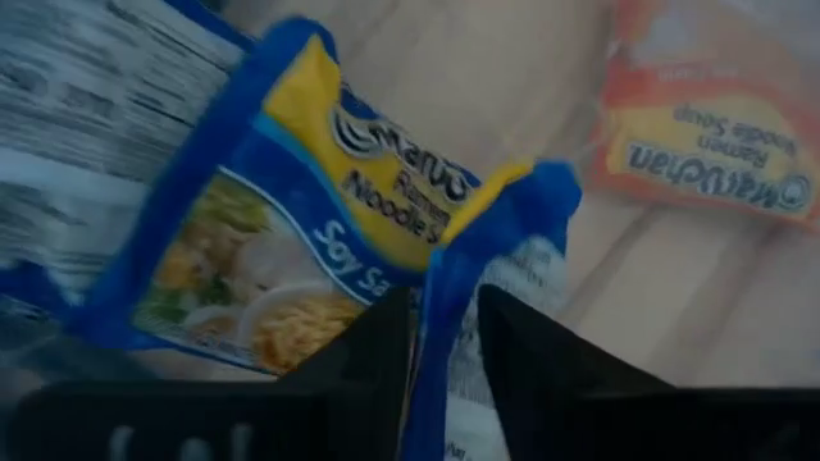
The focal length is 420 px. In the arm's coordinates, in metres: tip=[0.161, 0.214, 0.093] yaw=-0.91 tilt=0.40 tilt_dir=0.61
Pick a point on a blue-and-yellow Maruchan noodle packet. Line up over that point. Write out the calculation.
Blue-and-yellow Maruchan noodle packet: at (303, 205)
Going straight down, the gripper lands at: (451, 306)
Offset right in the picture ~ -0.045 m
Offset up in the picture ~ 0.030 m
Picture right, in the arm's axes = (cos(yaw), sin(yaw)) = (cos(-0.91), sin(-0.91)) = (0.614, -0.790)
Picture up, in the arm's axes = (-sin(yaw), cos(yaw)) = (0.790, 0.614)
Move = offset right * picture right + offset up * picture up = -0.045 * (0.614, -0.790) + 0.030 * (0.790, 0.614) = (-0.004, 0.054) m
Goal = tip + move = (0.161, 0.214) + (-0.004, 0.054) = (0.157, 0.268) m
Length of the move = sqrt((-0.004)**2 + 0.054**2) = 0.054 m
Lined up before moving (within 0.02 m)? 0.054 >= 0.02, so no
